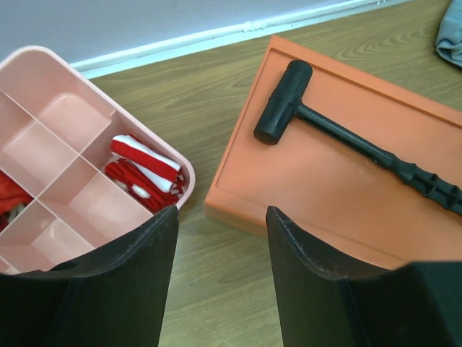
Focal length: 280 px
**Question:** Hooking the tray @ 68,116 and towing it rightward across the picture would take it which way, away from the centre or toward the centre?
**Answer:** toward the centre

**Question:** To move the tray @ 68,116 to the centre of the picture, should it be slid right or left?
**Answer:** right

**Question:** If the box lid @ 310,187 slid straight toward the gripper, which way would it move across this image, left or right?
**Answer:** left

